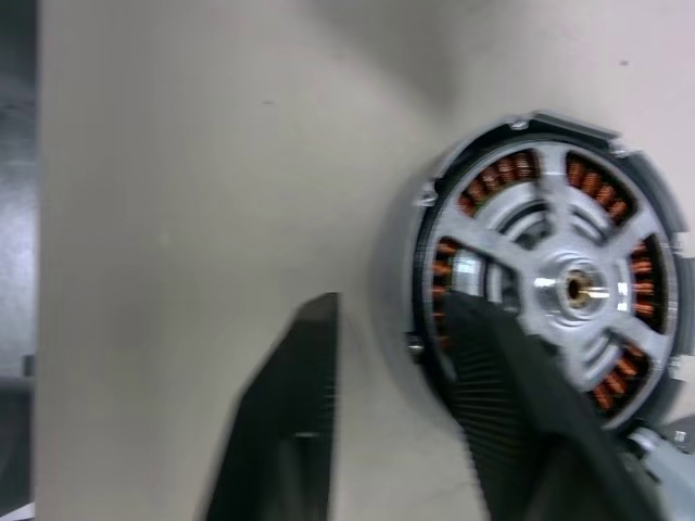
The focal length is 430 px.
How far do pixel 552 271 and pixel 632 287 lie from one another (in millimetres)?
30

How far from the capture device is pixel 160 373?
4.43 inches

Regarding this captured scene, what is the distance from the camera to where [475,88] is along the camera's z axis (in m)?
0.142

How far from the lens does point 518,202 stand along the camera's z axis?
0.393ft

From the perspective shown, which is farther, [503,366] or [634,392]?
[634,392]

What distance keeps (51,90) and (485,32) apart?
0.437 ft

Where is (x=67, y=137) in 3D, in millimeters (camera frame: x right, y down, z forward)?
(-71, -33, 111)

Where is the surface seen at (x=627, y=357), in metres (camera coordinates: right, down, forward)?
(0.084, 0.028, 0.127)

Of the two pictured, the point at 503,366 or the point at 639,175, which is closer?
the point at 503,366

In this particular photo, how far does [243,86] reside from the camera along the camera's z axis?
0.122m

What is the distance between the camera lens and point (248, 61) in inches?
4.84

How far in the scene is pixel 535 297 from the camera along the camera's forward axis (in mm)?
118

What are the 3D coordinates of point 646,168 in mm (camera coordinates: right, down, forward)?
(92, -29, 130)

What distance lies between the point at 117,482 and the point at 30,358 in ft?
0.125

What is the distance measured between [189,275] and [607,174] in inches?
4.89

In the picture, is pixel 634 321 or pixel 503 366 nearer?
pixel 503 366

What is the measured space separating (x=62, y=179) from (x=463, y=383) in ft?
0.358

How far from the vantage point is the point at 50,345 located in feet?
0.356

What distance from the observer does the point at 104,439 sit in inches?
4.30

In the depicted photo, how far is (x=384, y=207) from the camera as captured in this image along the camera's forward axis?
130 millimetres

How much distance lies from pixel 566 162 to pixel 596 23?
7.6cm
